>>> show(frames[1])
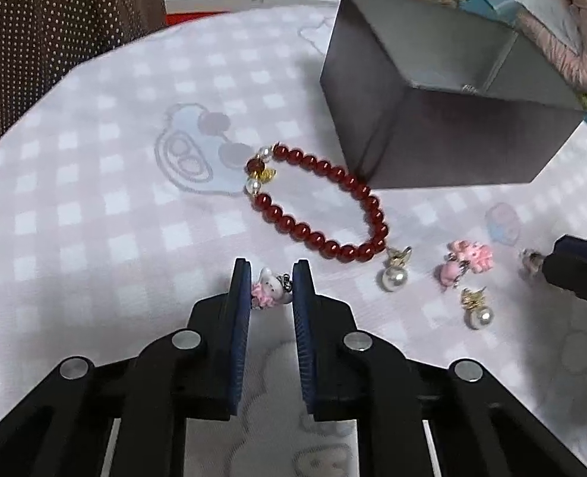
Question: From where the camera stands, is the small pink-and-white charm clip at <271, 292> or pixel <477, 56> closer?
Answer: the small pink-and-white charm clip at <271, 292>

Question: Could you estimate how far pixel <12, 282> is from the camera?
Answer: about 4.9 in

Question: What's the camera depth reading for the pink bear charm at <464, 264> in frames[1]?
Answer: about 6.5 in

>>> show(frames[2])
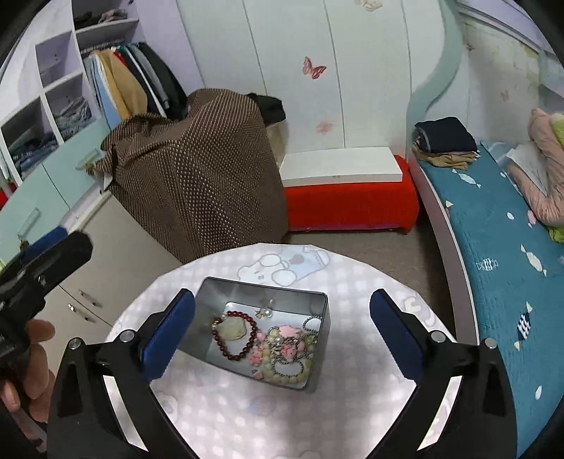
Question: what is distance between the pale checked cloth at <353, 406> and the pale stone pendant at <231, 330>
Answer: about 6.8 in

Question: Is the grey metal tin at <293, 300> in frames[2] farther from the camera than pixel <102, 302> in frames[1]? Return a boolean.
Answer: true

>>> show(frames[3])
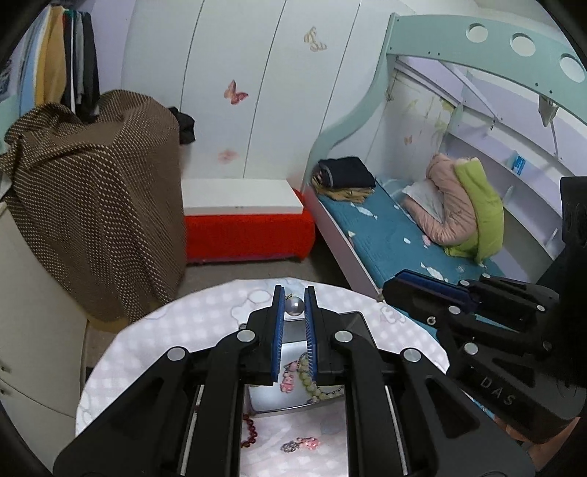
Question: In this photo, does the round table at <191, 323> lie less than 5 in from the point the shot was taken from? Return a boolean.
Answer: false

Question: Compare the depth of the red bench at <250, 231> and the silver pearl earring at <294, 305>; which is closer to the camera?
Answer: the silver pearl earring

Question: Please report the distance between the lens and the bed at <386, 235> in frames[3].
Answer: about 41.2 in

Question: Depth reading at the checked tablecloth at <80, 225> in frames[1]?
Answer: about 5.7 in

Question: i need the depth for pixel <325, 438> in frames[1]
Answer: about 4.8 in

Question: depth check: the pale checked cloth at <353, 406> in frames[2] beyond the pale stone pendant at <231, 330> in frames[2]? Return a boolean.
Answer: false

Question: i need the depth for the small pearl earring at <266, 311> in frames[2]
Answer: about 10.3 in

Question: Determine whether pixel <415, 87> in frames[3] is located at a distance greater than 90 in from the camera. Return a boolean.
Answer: false

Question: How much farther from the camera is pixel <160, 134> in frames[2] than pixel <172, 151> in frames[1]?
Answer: 17.0 in

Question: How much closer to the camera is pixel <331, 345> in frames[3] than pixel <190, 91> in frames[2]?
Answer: 35.9 in

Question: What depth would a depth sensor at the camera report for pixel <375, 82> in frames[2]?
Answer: about 33.5 in

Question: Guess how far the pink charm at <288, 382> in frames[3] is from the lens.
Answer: about 8.8 in

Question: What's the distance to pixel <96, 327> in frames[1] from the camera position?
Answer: about 5.0 in

